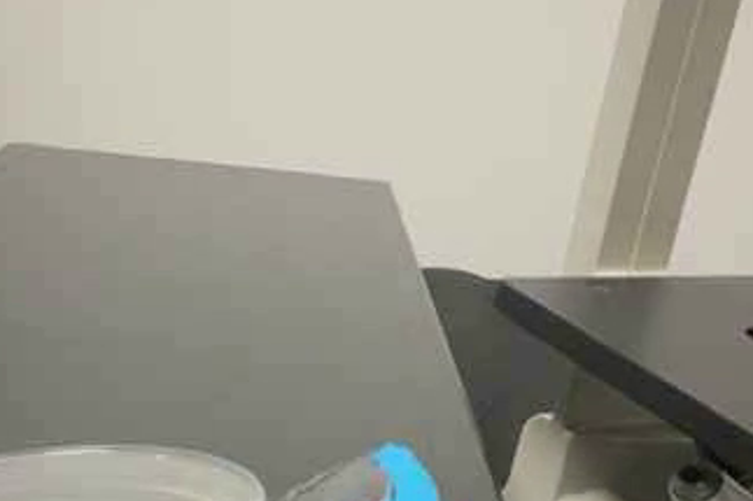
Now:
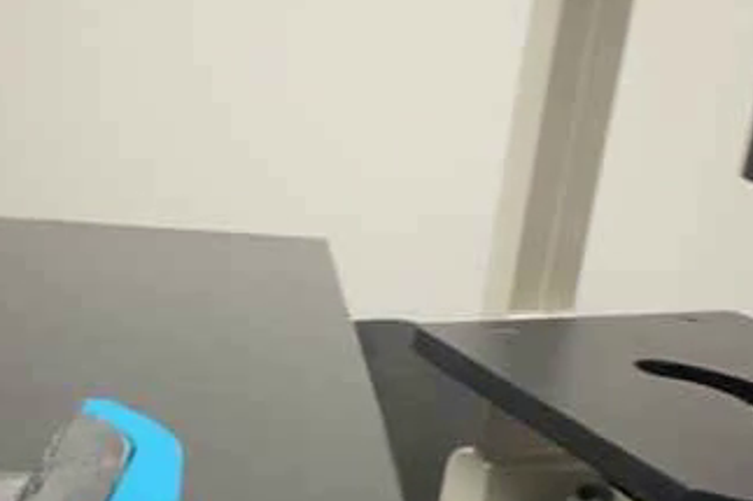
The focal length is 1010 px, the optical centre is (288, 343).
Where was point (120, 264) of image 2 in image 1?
[173, 202]
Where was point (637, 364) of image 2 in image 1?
[749, 333]
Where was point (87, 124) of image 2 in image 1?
[138, 54]
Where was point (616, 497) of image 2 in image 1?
[725, 480]
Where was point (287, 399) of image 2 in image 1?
[357, 356]
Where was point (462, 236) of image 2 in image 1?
[525, 184]
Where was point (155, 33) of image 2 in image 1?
out of view
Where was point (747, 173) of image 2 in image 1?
out of view
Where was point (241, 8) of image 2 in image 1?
out of view
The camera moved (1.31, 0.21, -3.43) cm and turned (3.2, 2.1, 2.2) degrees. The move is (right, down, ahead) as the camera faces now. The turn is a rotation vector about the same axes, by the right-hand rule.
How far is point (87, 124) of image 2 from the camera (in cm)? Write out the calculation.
Same point in image 1: (138, 54)
Lens distortion: small
Without the rotation = (138, 54) rotated by (-3.2, -2.1, -2.2) degrees = (92, 119)
Shift in x = 92 - 87 = 5 px, too small to triangulate
Estimated depth ≈ 106.7 cm
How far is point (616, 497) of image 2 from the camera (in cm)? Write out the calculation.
Same point in image 1: (725, 480)
Lens distortion: small
Without the rotation = (725, 480) rotated by (-3.2, -2.1, -2.2) degrees = (691, 519)
Shift in x = 691 - 616 = 75 px
Pixels from centre = 691 - 288 = 403 px
Depth = (focal length * move right - pixels from centre * move ahead) / shift = (1010 * 1.31 - 403 * (-3.43)) / 75 = (1323.1 - (-1382.29)) / 75 = 2705.39 / 75 = 36.1 cm
